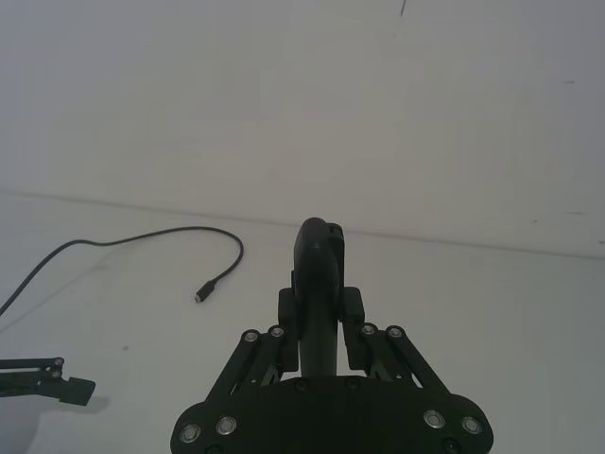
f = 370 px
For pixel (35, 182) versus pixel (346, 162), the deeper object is pixel (35, 182).
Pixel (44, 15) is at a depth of 0.56m.
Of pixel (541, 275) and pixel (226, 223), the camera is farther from pixel (226, 223).
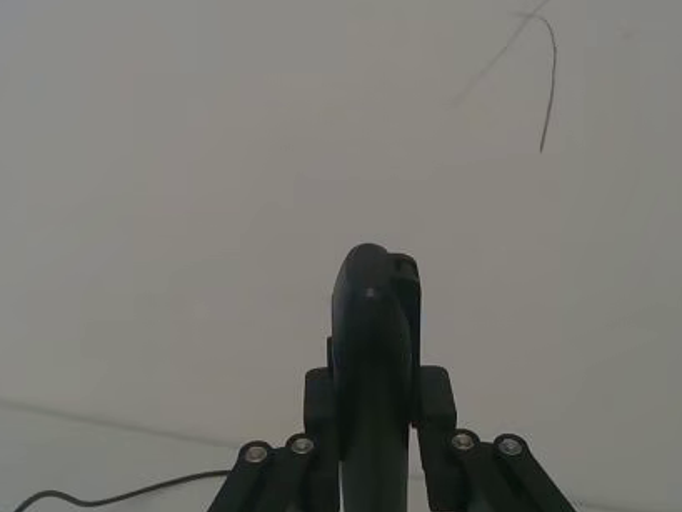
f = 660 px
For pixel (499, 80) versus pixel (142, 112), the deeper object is pixel (142, 112).
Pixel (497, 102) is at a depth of 0.53m.
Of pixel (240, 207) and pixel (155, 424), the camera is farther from pixel (155, 424).
